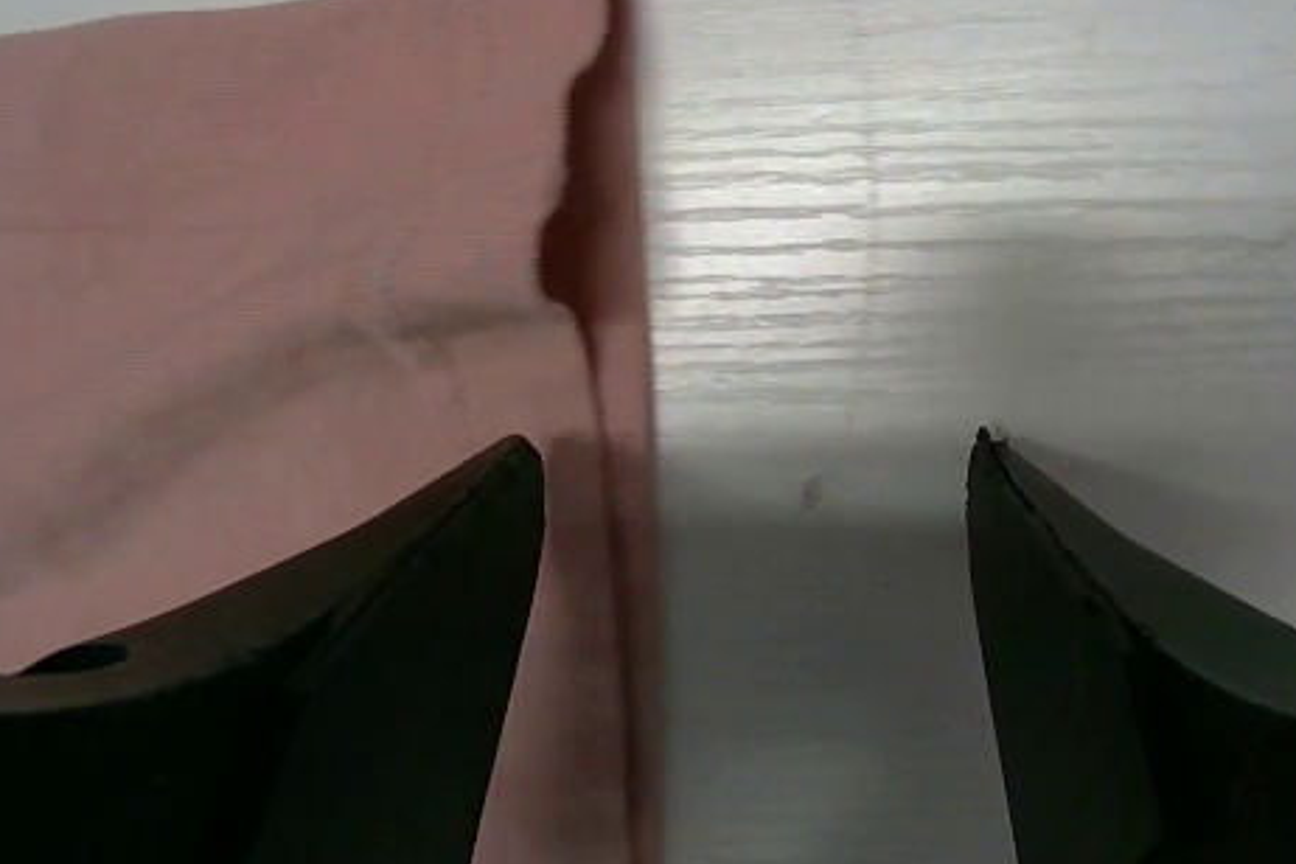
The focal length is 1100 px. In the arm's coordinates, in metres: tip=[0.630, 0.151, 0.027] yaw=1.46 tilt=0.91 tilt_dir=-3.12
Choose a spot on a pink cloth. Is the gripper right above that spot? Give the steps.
Pink cloth: at (248, 267)
Going straight down, the gripper lands at: (763, 459)
Gap right in the image ≈ -0.079 m
Gap up in the image ≈ 0.027 m
Image right, in the arm's axes = (cos(yaw), sin(yaw)) = (cos(1.46), sin(1.46)) = (0.111, 0.994)
Image up, in the arm's axes = (-sin(yaw), cos(yaw)) = (-0.994, 0.111)
Move = gap right × image right + gap up × image up = -0.079 × (0.111, 0.994) + 0.027 × (-0.994, 0.111) = (-0.036, -0.076) m
New position = tip + move = (0.630, 0.151) + (-0.036, -0.076) = (0.594, 0.075) m
Distance to move = √((-0.036)² + (-0.076)²) = 0.084 m
Lined up (within 0.02 m)? 0.084 ≥ 0.02, so no
